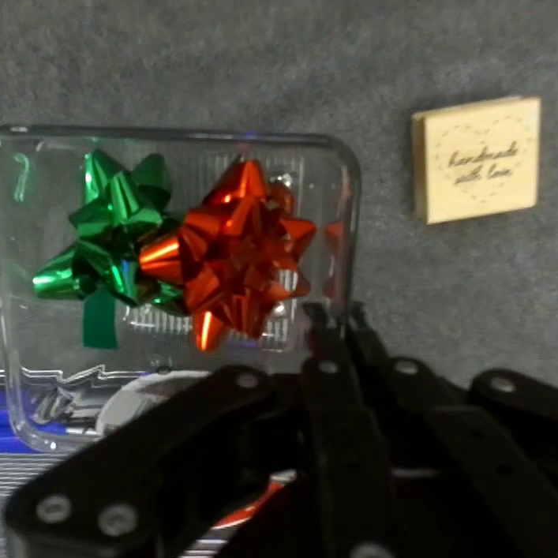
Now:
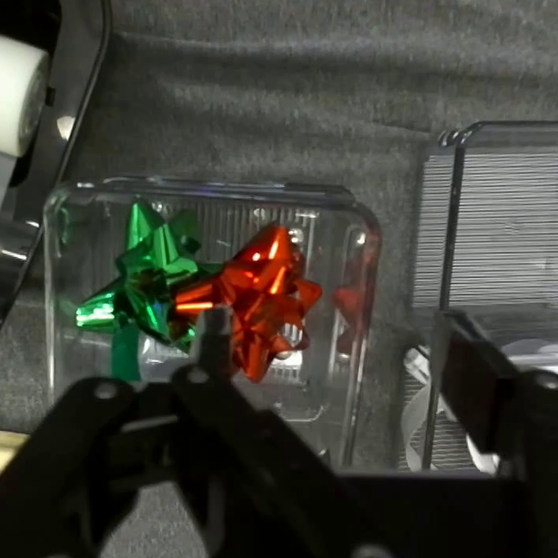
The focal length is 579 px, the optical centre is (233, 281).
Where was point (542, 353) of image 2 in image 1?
out of view
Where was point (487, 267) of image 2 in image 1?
out of view
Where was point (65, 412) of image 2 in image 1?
on the gripper
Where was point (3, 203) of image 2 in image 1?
out of view
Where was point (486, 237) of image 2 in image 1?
out of view
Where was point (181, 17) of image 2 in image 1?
out of view
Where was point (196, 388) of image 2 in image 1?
on the gripper
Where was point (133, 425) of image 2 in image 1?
on the gripper
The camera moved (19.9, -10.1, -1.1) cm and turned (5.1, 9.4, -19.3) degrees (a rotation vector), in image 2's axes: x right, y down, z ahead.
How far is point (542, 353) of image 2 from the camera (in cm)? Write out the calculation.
In image 1: out of view, so can't triangulate
Estimated depth: about 29.4 cm
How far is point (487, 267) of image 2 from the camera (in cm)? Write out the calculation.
In image 1: out of view, so can't triangulate
Estimated depth: about 31.8 cm
